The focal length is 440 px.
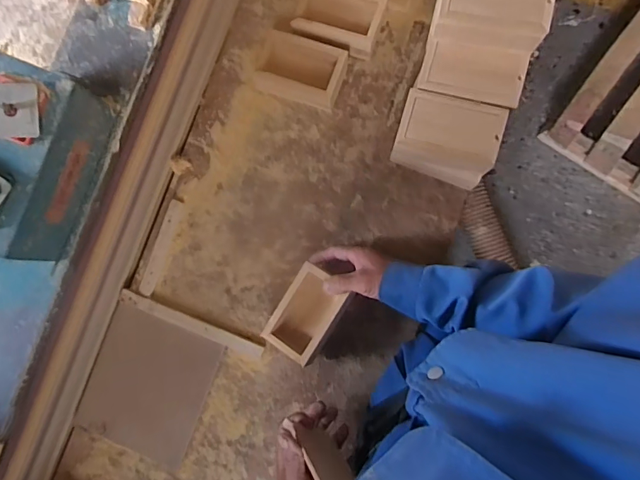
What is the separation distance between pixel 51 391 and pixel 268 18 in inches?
25.57

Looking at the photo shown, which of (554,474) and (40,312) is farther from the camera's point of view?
(40,312)

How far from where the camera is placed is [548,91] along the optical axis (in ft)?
4.97

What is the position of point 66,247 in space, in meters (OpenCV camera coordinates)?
(-0.312, 0.010, 0.524)

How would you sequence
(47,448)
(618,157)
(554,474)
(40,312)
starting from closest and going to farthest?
(554,474) → (40,312) → (47,448) → (618,157)

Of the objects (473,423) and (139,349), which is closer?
(473,423)

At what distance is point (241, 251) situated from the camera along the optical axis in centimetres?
68.2

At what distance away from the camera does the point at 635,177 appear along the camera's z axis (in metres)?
1.34

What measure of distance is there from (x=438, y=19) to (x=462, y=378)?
0.43m

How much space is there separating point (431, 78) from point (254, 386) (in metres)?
0.50

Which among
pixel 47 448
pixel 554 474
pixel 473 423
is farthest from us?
pixel 47 448

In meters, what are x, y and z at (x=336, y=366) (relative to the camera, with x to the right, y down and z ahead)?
(0.023, 0.188, 0.657)

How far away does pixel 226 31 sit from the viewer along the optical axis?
2.309 feet

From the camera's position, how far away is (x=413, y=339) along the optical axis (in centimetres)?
64.2

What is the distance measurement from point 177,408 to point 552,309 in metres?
0.53

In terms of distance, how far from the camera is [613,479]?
0.754 ft

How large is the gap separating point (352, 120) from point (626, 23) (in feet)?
4.13

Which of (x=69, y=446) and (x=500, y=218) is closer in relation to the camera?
(x=69, y=446)

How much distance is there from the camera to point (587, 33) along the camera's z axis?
4.836ft

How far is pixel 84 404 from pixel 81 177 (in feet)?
1.23

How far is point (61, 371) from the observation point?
60.7 centimetres

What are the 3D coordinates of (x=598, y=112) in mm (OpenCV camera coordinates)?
(821, -378, 1353)

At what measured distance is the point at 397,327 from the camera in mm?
652
